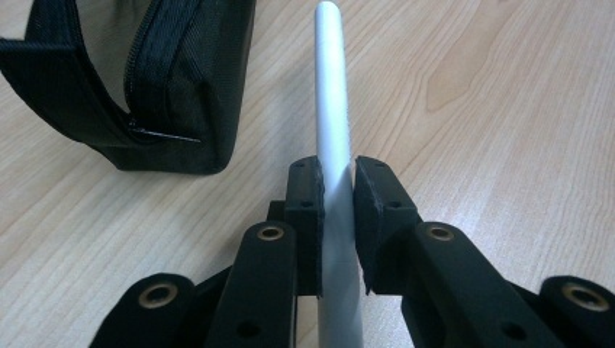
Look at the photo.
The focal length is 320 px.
est. distance point (531, 154) to the white pen at (331, 109): 12.5 cm
camera distance difference point (438, 102) vs point (409, 232): 10.3 cm
proximity winner point (390, 160) vs the white pen at (331, 109): The white pen at (331, 109)
point (208, 271) or point (531, 154) farther away: Point (531, 154)
